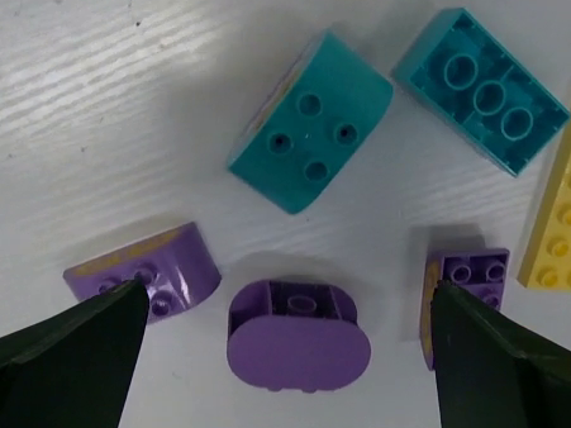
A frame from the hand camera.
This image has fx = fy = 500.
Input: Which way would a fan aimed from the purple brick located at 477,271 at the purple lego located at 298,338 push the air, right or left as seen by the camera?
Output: Left
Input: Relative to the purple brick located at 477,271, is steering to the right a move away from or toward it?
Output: Toward
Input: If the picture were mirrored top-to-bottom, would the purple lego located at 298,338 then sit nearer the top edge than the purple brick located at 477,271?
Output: Yes
